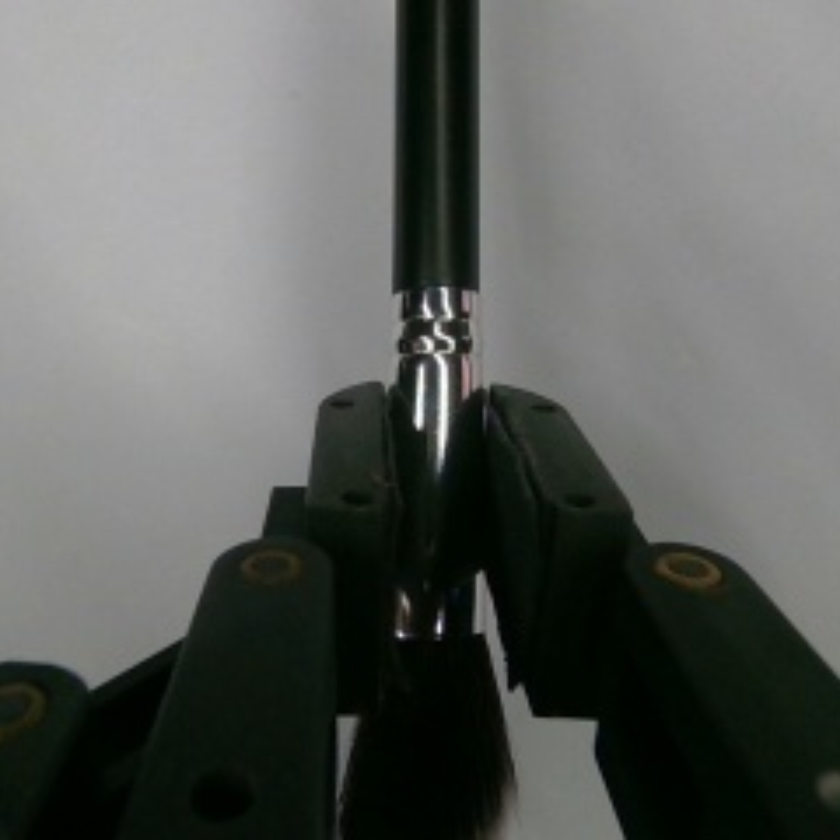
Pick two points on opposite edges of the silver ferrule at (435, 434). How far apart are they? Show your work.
True size ≈ 3.8 cm
Edge pixels: (435, 288), (435, 635)
Apparent size = 635 - 288 = 347 px
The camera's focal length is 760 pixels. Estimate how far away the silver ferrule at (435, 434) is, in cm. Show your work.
Distance from the camera = focal length · true size / apparent size = 760 · 3.8 / 347 = 8.3 cm
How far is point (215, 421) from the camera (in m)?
0.15
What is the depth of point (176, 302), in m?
0.15
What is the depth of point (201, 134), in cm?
14.7
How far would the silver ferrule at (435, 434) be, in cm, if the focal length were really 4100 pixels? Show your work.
Distance from the camera = focal length · true size / apparent size = 4100 · 3.8 / 347 = 44.9 cm
